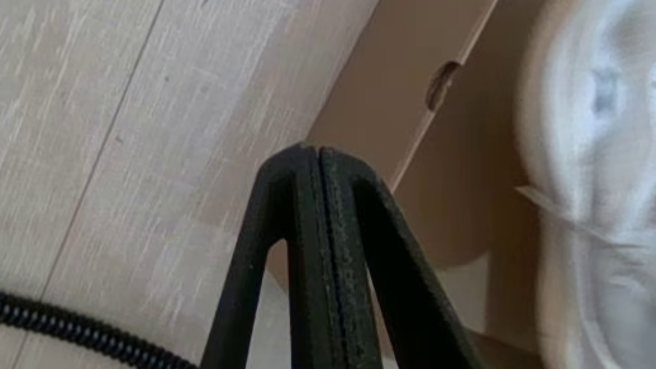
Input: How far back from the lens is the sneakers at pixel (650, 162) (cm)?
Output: 48.7 centimeters.
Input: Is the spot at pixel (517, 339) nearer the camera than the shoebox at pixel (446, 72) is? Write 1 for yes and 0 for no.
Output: 0
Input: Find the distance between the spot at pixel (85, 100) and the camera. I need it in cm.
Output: 52.7 centimeters.
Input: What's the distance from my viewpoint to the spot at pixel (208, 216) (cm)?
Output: 57.9 centimeters.
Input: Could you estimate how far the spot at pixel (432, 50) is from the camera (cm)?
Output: 48.6 centimeters.
